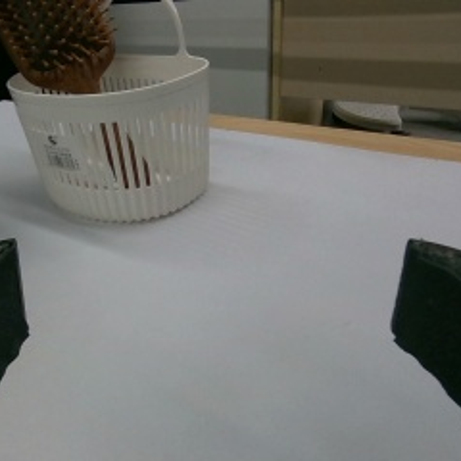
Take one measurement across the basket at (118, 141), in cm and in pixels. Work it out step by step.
Real span ~ 14.3 cm
Edge pixels: (39, 171), (207, 86)
Span in pixels = sqrt((207 - 39)**2 + (171 - 86)**2) = 188 px
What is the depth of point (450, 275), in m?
0.078
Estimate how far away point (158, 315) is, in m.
0.238
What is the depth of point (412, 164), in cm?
35.6
